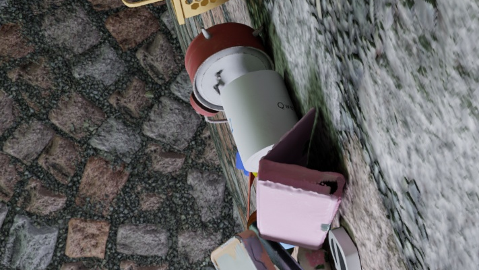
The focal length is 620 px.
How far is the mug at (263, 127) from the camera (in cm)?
78.2
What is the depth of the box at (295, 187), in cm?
73.2
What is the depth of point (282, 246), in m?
1.117
